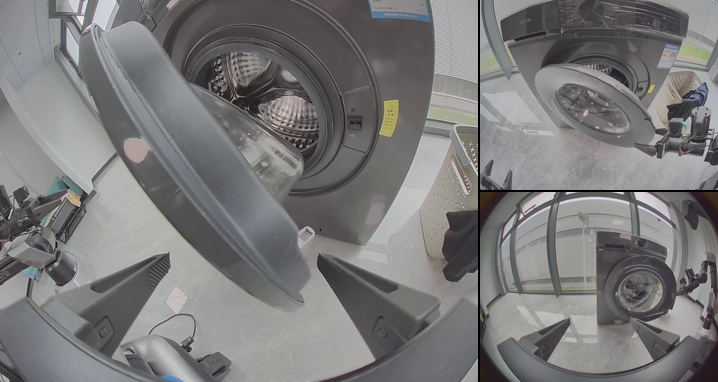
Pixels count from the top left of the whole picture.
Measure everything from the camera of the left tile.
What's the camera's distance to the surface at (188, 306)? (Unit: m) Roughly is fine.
It's 0.57 metres away.

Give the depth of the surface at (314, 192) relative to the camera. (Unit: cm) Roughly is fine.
Its depth is about 34 centimetres.

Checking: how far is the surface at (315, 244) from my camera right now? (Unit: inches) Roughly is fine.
Maybe 21 inches.

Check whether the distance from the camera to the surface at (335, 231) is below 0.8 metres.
yes

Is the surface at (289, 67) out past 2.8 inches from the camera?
yes

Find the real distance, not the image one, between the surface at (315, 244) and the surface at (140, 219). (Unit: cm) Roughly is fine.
Around 116 centimetres, point to point.

